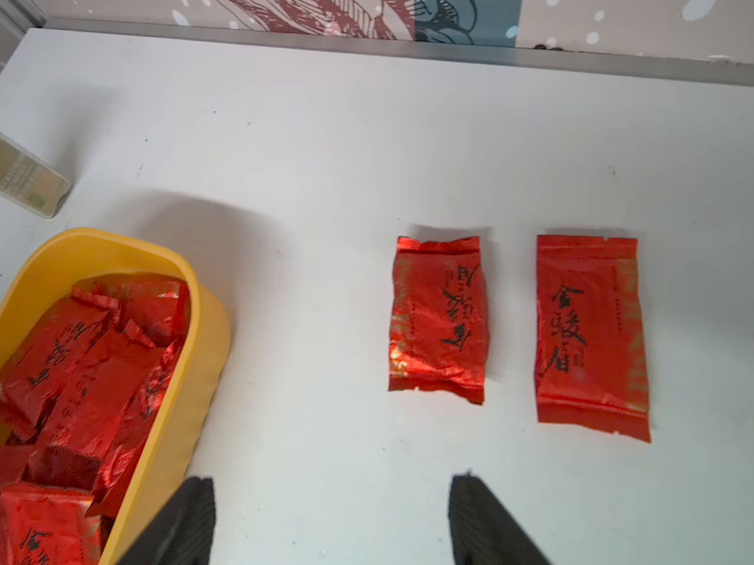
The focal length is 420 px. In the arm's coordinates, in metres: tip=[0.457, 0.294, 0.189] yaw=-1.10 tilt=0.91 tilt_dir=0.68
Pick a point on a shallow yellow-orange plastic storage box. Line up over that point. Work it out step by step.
Shallow yellow-orange plastic storage box: pixel (81, 253)
Spot straight below the gripper: (406, 475)
Gap right in the picture ≈ -0.222 m
Gap up in the picture ≈ 0.134 m
Picture right, in the arm's axes = (cos(yaw), sin(yaw)) = (cos(-1.10), sin(-1.10)) = (0.454, -0.891)
Picture up, in the arm's axes = (-sin(yaw), cos(yaw)) = (0.891, 0.454)
Move = gap right * picture right + gap up * picture up = -0.222 * (0.454, -0.891) + 0.134 * (0.891, 0.454) = (0.019, 0.259) m
New position = tip + move = (0.457, 0.294) + (0.019, 0.259) = (0.476, 0.553) m
Distance to move = sqrt(0.019^2 + 0.259^2) = 0.260 m
Already lined up (within 0.02 m)? 0.260 >= 0.02, so no
